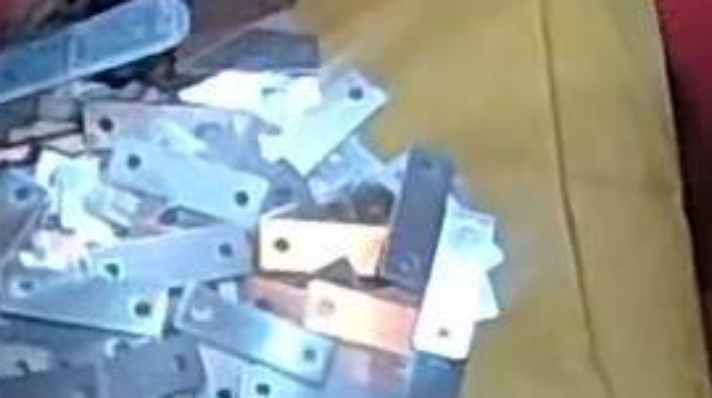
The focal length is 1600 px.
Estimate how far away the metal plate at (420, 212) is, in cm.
37.0
